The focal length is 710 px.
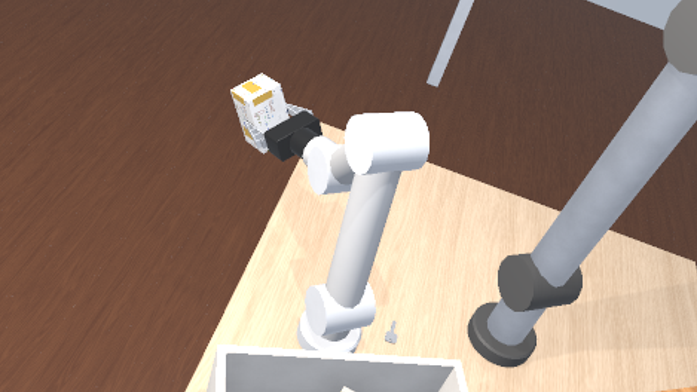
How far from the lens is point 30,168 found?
8.300ft

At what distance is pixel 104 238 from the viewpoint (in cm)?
239.2

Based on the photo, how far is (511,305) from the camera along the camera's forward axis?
1194 millimetres

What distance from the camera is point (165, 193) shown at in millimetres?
2612

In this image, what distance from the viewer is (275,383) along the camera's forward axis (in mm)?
1081

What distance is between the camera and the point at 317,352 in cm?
105.0

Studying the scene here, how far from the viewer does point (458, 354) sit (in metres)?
1.272

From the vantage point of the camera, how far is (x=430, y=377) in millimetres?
1114
